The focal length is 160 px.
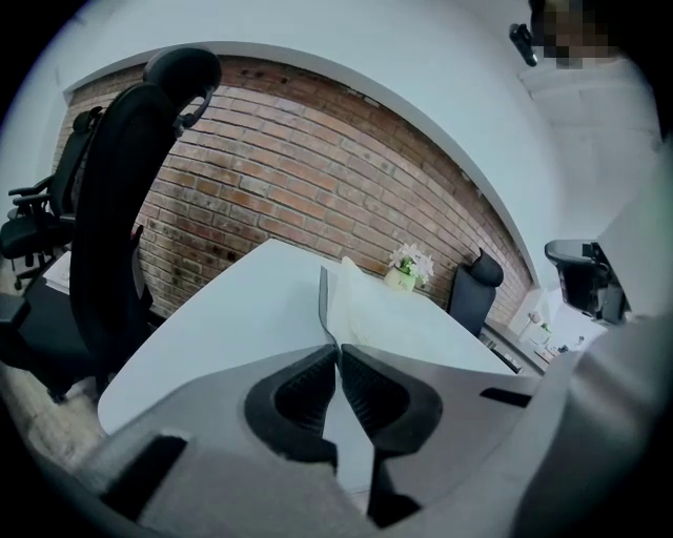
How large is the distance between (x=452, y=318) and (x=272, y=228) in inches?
33.46

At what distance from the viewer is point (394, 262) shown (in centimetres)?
60.9

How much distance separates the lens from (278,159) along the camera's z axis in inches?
20.22

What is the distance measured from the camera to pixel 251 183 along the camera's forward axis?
0.525 meters

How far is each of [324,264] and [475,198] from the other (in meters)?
0.963

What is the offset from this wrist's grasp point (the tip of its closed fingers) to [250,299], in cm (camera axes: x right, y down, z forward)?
(-13.9, -0.5, 11.7)

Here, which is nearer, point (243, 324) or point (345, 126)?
point (243, 324)

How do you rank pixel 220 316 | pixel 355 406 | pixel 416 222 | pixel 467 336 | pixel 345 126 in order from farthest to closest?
pixel 416 222
pixel 345 126
pixel 467 336
pixel 220 316
pixel 355 406

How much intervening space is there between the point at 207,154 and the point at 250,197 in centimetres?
26.9

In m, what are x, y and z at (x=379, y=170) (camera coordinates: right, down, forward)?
(0.180, -0.412, 0.591)

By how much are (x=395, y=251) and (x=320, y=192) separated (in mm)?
377

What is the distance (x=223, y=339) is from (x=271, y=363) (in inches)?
4.60

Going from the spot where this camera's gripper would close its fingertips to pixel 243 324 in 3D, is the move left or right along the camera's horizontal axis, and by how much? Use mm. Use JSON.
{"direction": "left", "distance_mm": 126}

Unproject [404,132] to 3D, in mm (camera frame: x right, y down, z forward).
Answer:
(302, -603, 543)

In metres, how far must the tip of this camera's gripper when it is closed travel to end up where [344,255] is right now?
0.592

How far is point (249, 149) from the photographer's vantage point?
479 mm

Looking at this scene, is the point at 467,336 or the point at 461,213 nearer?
the point at 467,336

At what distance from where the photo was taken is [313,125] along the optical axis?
489 mm

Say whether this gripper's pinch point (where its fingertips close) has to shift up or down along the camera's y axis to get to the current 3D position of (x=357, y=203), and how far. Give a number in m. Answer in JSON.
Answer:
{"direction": "up", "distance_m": 0.325}

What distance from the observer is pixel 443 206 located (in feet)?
2.275

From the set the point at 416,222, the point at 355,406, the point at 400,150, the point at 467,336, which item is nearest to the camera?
the point at 355,406

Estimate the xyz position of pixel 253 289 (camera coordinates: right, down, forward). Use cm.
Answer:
(-13.9, 3.5, 25.3)

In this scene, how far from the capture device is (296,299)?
28.0 centimetres

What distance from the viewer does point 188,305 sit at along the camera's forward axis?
159 mm

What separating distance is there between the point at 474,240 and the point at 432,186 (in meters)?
0.483

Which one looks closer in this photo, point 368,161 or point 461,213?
point 368,161

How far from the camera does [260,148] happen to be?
487 millimetres
